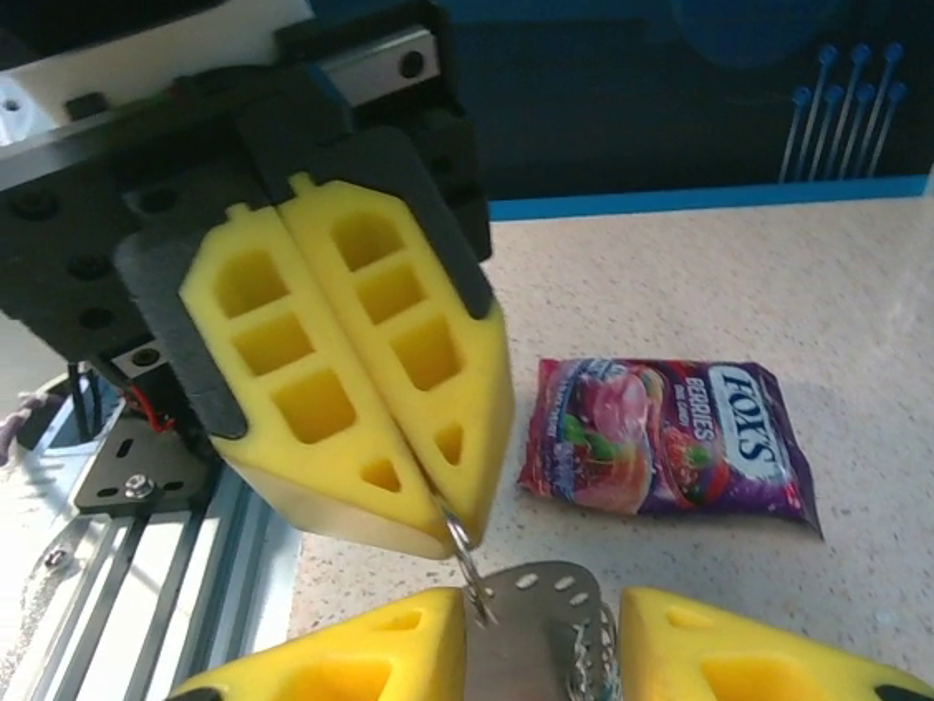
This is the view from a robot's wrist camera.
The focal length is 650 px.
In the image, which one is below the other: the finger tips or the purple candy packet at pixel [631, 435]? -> The finger tips appear below the purple candy packet at pixel [631, 435] in the image.
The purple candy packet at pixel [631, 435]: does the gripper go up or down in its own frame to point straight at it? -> Move the gripper down.
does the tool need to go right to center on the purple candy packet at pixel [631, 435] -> yes
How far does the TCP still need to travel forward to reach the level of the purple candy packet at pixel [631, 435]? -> Estimated 9.9 in.
